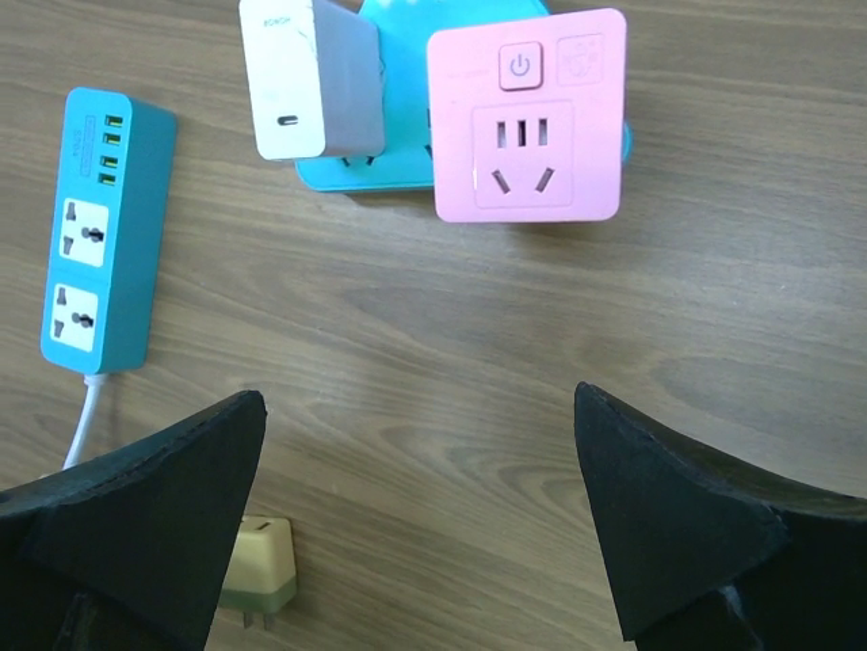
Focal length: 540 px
| the blue power strip at <118, 139> or the white charger farther away | the blue power strip |
| the blue power strip at <118, 139> long side | 15.6 centimeters |
